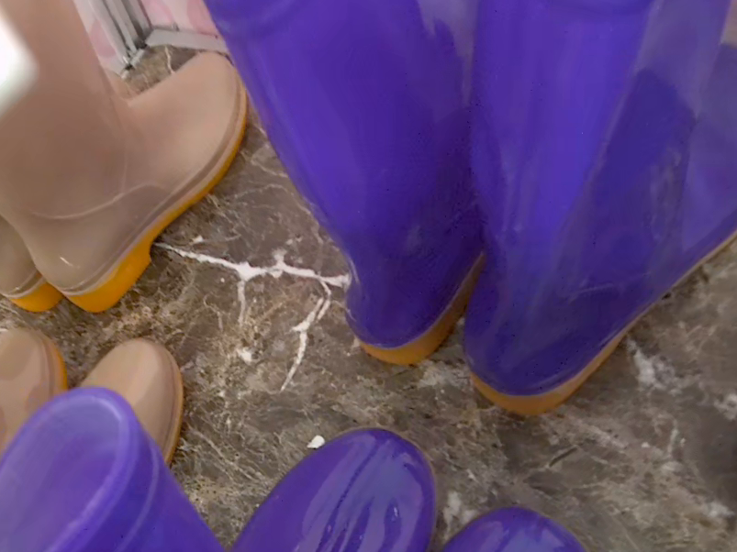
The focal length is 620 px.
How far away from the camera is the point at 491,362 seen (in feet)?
1.129

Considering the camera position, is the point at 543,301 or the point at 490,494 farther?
the point at 490,494

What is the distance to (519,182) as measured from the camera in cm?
22.4

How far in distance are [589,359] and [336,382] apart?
0.460 ft

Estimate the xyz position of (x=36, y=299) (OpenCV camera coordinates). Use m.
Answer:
(-0.272, 0.015, 0.462)

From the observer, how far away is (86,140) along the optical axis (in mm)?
399

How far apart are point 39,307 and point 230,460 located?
0.224 metres

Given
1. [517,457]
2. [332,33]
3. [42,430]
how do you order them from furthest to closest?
[517,457]
[332,33]
[42,430]

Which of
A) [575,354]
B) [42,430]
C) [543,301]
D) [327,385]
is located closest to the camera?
[42,430]

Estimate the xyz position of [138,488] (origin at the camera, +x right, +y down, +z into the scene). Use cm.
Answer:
(-4.3, 3.7, 10.6)

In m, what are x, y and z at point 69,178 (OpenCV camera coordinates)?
(-0.202, -0.064, 0.393)

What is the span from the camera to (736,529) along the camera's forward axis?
0.340 m

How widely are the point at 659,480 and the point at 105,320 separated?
0.373 metres

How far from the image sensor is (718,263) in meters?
0.419

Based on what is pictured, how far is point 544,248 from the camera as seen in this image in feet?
0.807

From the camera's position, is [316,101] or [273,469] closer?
[316,101]

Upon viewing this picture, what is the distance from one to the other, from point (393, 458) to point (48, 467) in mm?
246

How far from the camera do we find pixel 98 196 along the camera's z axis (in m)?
0.419

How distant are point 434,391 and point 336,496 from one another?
0.333 feet

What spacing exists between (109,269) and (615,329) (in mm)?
330

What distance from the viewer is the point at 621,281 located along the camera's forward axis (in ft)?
1.075

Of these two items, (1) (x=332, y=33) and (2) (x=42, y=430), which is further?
(1) (x=332, y=33)

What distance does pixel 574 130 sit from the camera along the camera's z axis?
0.194m
